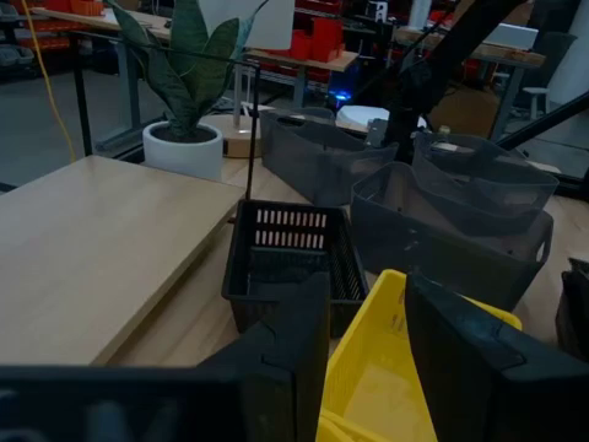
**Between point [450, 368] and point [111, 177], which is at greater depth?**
I think point [111, 177].

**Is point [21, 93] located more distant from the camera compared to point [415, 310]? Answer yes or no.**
yes

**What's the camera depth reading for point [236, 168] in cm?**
Close to 63.6 centimeters.

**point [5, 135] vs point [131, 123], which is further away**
That would be point [131, 123].

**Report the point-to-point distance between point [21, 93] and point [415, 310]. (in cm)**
456.7 centimeters

